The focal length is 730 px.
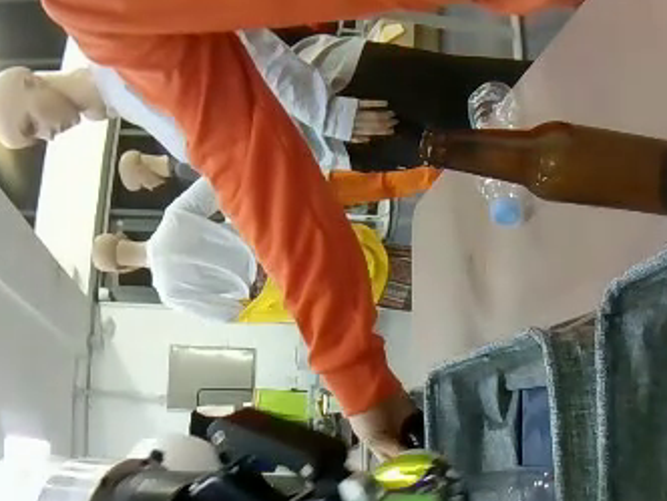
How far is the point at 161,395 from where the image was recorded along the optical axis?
17.588 feet

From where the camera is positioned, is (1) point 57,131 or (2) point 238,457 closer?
(2) point 238,457

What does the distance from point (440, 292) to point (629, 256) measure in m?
0.545

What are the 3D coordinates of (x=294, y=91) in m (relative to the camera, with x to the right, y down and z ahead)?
(-0.074, -0.292, 1.321)

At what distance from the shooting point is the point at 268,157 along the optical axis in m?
0.656

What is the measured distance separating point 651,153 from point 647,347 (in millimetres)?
133

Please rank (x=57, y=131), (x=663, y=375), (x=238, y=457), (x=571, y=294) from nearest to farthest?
(x=238, y=457)
(x=663, y=375)
(x=571, y=294)
(x=57, y=131)

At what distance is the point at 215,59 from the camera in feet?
2.132

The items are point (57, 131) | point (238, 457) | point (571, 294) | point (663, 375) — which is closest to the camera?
point (238, 457)

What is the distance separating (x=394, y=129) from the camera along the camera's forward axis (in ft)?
4.688

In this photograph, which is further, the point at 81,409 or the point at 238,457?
the point at 81,409

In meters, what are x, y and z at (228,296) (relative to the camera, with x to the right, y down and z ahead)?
(-0.388, 0.164, 2.657)

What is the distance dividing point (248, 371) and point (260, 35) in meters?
4.390

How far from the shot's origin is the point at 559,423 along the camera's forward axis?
0.455 m

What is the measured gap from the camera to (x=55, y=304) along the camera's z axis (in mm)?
4804

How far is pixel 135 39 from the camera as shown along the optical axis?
0.619m

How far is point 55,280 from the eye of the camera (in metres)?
4.842

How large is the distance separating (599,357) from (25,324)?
430.2 centimetres

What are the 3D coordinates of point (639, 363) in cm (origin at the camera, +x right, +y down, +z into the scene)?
(18.7, 6.6, 41.4)

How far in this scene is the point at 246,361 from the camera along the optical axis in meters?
5.455

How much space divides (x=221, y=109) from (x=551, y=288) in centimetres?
35.8

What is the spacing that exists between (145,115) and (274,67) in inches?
11.90
